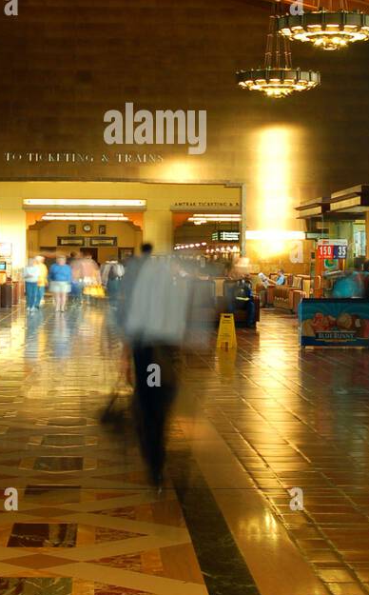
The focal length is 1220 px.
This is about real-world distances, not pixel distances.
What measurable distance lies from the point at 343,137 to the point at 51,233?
46.2 feet

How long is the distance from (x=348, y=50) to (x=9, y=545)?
75.5 ft

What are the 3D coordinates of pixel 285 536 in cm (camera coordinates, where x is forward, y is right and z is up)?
(550, 44, -104)

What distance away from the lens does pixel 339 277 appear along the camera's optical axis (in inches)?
712

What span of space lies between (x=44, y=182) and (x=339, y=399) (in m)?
17.6

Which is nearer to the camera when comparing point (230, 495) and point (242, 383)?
point (230, 495)

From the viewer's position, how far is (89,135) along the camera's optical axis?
87.0ft

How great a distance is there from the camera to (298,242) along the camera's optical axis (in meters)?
27.4

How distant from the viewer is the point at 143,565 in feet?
16.4

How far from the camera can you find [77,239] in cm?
3816

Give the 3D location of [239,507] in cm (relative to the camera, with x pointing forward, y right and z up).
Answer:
(609, 27, -102)

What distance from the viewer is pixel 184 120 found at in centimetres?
2675

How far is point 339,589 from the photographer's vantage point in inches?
183

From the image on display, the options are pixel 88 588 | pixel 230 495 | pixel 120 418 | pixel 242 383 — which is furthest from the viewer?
pixel 242 383

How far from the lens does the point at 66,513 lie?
596 cm

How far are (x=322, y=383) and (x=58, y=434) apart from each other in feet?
13.6

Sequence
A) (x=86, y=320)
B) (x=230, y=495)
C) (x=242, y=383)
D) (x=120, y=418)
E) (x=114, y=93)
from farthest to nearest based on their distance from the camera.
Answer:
1. (x=114, y=93)
2. (x=86, y=320)
3. (x=242, y=383)
4. (x=120, y=418)
5. (x=230, y=495)

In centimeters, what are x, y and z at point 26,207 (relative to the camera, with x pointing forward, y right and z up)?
(2804, -366, 208)

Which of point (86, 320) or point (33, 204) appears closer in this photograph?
point (86, 320)

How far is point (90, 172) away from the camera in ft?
87.6

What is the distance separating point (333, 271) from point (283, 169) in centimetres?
833

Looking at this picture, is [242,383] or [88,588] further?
[242,383]

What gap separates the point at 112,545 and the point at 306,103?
22.6 m
